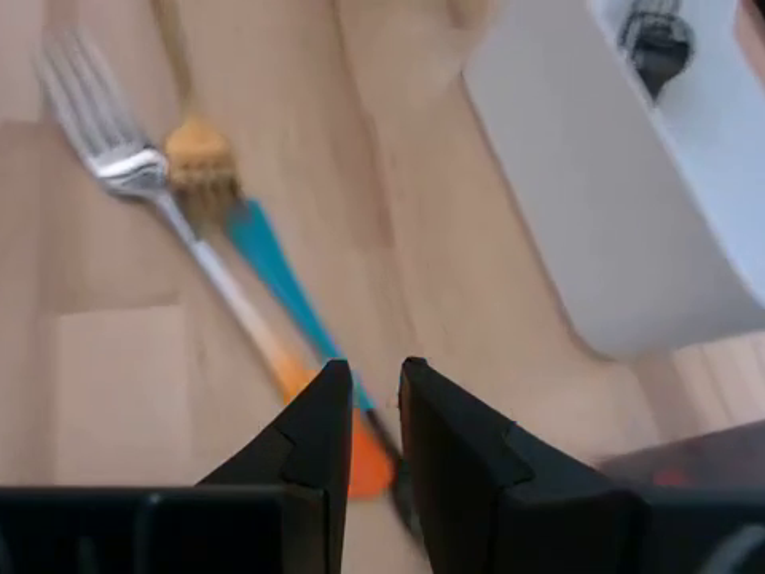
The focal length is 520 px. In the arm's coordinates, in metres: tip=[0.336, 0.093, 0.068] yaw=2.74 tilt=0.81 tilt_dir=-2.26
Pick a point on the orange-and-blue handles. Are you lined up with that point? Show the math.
Orange-and-blue handles: at (292, 373)
Spot straight below the gripper: (293, 434)
Offset right in the image ≈ -0.002 m
Offset up in the image ≈ 0.021 m
Image right, in the arm's axes = (cos(yaw), sin(yaw)) = (cos(2.74), sin(2.74)) = (-0.920, 0.391)
Image up, in the arm's axes = (-sin(yaw), cos(yaw)) = (-0.391, -0.920)
Move = offset right · image right + offset up · image up = -0.002 · (-0.920, 0.391) + 0.021 · (-0.391, -0.920) = (-0.006, -0.020) m
Goal = tip + move = (0.336, 0.093) + (-0.006, -0.020) = (0.330, 0.073) m
Distance to move = √((-0.006)² + (-0.020)²) = 0.021 m
Lined up (within 0.02 m)? 0.021 ≥ 0.02, so no
